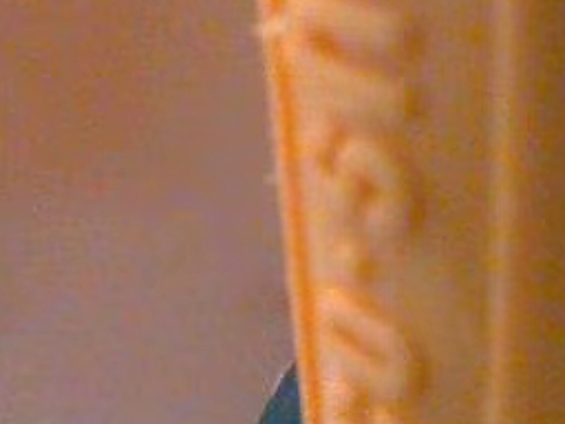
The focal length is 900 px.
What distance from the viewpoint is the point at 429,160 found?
0.056 metres

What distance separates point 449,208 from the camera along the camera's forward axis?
0.184 feet

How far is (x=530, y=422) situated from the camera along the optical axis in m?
0.059

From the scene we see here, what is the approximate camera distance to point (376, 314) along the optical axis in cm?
6.3

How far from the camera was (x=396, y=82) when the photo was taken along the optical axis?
0.179 feet

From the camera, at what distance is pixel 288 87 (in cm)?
6.2

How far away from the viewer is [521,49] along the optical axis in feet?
0.161

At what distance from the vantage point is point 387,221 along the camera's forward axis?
0.060m

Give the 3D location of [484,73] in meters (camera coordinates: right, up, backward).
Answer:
(0.012, 0.008, -0.051)

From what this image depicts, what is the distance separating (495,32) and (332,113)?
0.045 ft

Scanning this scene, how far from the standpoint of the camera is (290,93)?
0.062 meters

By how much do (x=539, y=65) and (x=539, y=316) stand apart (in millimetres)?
16

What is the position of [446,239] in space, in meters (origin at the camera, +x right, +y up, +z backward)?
(0.011, -0.002, -0.057)

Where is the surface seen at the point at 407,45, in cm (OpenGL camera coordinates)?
(0.7, 1.0, -5.3)
